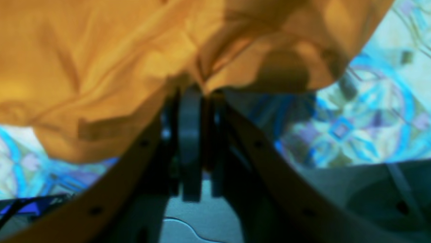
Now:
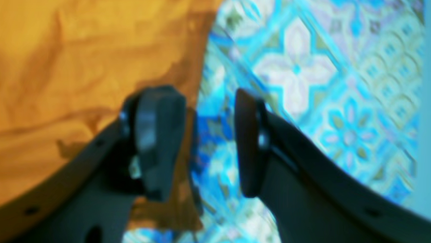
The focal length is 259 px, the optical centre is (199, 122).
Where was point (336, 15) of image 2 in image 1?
out of view
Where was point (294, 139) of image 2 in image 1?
on the gripper
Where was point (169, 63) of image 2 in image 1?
out of view
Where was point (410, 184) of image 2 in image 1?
out of view
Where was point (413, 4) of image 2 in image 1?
out of view
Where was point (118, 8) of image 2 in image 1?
out of view
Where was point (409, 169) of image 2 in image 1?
out of view
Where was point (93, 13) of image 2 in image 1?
out of view
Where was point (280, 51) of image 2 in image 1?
out of view
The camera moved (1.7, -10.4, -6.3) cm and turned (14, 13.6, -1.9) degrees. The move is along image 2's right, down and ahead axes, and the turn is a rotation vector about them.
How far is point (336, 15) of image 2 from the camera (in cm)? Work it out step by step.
In image 1: out of view, so can't triangulate
Depth ≈ 23.7 cm
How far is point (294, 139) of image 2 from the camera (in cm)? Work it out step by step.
In image 1: it moves with the camera, so can't triangulate
Depth ≈ 8.4 cm
